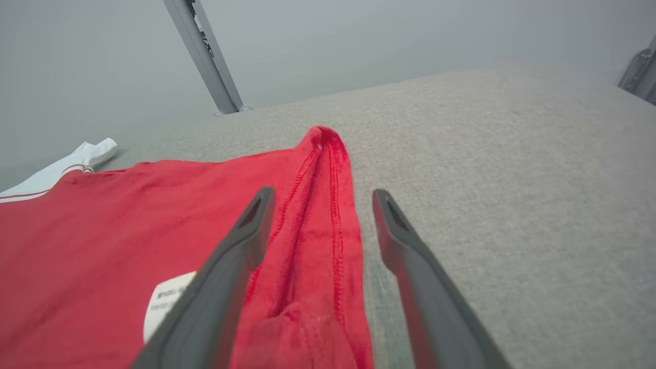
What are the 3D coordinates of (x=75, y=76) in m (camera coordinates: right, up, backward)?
(-0.565, 0.238, -0.534)

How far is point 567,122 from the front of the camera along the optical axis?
0.668 feet

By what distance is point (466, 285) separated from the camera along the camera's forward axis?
0.125m

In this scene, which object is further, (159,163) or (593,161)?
(159,163)

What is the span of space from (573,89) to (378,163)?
0.225 metres

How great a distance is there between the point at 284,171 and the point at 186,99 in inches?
20.98

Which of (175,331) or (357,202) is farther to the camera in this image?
(357,202)

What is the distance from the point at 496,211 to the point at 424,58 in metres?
0.514

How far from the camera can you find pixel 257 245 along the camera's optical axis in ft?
0.269

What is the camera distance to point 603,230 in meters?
0.132

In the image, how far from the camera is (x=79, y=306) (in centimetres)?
14.5

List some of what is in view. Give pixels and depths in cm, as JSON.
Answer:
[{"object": "stitched red hem", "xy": [328, 205], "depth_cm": 17.1}]

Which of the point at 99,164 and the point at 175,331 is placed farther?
the point at 99,164

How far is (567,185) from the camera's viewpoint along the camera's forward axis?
0.157 metres

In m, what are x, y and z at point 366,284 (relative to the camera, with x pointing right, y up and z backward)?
(0.022, -0.056, -0.136)

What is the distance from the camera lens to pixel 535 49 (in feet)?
1.773

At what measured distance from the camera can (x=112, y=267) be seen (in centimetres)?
15.9

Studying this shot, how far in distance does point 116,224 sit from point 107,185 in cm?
6.1
